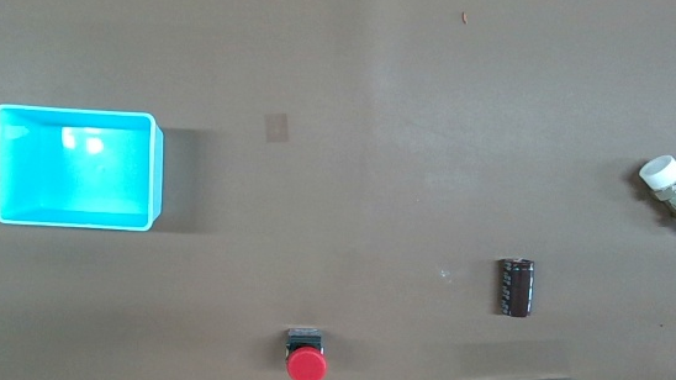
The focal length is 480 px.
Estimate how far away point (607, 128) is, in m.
0.53
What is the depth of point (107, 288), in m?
0.53
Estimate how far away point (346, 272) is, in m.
0.54
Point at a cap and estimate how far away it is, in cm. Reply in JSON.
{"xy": [658, 170], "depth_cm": 51.5}
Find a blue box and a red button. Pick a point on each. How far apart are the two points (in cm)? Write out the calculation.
Blue box: pixel (74, 167), depth ≈ 51.1 cm
Red button: pixel (307, 367), depth ≈ 47.1 cm
Gap in the image plane ≈ 32.1 cm
Depth gap = 51.1 - 47.1 = 4.0 cm
Total distance = √(gap in the image plane² + depth gap²) = √(32.1² + 4.0²) = 32.3 cm
